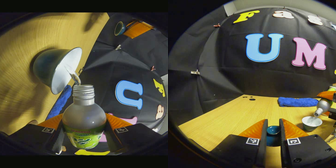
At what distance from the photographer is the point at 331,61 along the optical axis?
394mm

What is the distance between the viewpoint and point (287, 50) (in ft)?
1.727

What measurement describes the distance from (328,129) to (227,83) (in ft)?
2.683

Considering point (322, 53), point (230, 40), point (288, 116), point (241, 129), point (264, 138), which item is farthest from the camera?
point (230, 40)

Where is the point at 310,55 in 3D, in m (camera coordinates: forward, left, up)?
(0.466, -0.499, 0.301)

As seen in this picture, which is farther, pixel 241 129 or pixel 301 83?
pixel 301 83

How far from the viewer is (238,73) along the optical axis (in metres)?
0.678

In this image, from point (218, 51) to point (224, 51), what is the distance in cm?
8.0

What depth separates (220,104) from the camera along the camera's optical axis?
0.642m

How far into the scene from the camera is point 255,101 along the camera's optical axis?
0.563m

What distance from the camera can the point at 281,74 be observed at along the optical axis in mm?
590

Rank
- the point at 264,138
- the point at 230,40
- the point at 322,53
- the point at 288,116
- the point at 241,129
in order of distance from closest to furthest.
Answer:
the point at 264,138, the point at 241,129, the point at 288,116, the point at 322,53, the point at 230,40

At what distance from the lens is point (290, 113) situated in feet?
1.088

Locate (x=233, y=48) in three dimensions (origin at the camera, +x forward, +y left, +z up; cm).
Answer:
(63.4, 20.7, 37.6)

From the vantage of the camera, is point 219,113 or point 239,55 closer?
point 219,113

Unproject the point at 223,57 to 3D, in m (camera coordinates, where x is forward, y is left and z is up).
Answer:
(0.673, 0.306, 0.298)

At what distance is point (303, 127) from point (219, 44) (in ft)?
3.250

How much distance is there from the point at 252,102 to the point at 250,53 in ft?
1.509

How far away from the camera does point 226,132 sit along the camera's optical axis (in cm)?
19.2

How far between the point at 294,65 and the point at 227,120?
63.9 centimetres

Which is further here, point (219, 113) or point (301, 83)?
point (301, 83)

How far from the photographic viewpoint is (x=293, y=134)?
64mm

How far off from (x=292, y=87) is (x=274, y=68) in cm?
25.6
